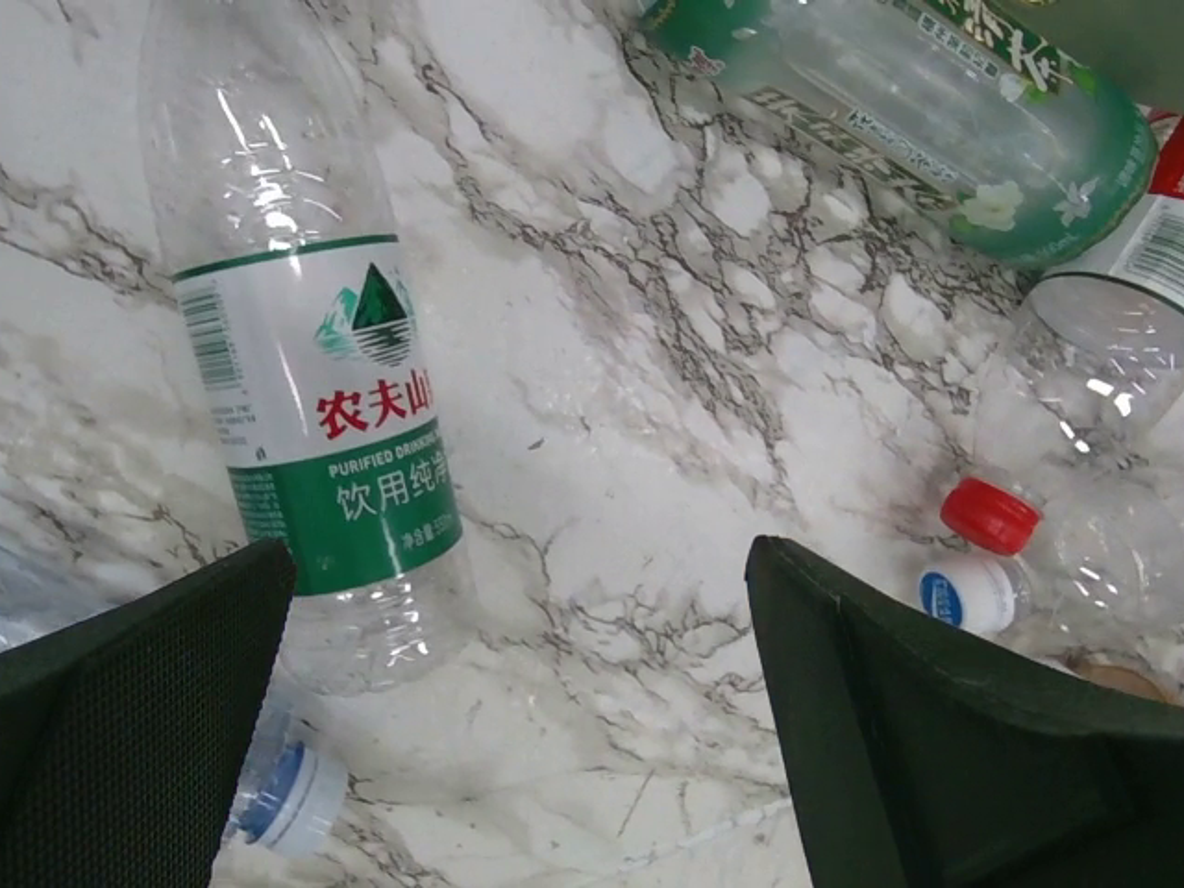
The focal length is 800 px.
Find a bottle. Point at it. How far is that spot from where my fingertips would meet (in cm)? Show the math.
Where the fingertips would meet: pixel (517, 553), depth ~ 14.9 cm
Bottle: pixel (263, 174), depth ~ 25.1 cm
Ahead = object depth - fingertip depth = 25.1 - 14.9 = 10.2 cm
Right of the fingertips ~ -8.5 cm
Down from the fingertips ~ -10.6 cm
Distance = sqrt(ahead**2 + right**2 + down**2) = sqrt(10.2**2 + (-8.5)**2 + (-10.6)**2) = 17.0 cm
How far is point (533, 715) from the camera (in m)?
0.310
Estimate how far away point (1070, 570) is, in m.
0.312
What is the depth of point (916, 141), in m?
0.254
